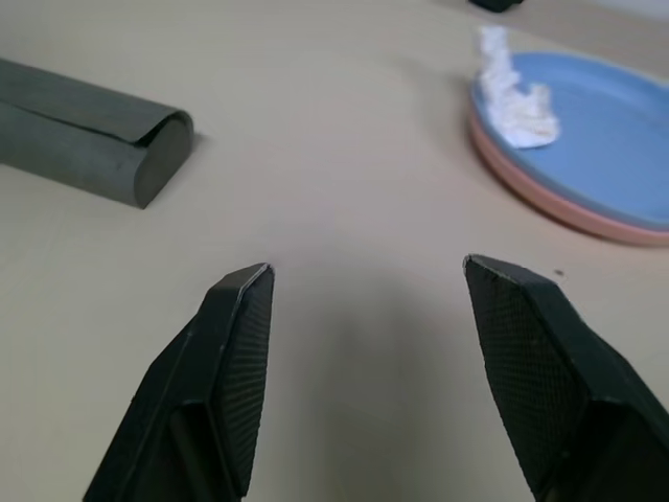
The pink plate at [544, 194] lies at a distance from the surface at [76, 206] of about 271 millimetres.
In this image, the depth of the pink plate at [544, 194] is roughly 248 millimetres.
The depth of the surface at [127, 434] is 57 millimetres.
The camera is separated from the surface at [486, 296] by 90 millimetres.
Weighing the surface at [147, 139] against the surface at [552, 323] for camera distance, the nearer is the surface at [552, 323].
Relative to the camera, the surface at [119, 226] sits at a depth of 225 millimetres.
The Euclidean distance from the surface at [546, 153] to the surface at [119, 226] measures 287 millimetres.
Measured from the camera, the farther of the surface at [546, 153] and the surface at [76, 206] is the surface at [546, 153].
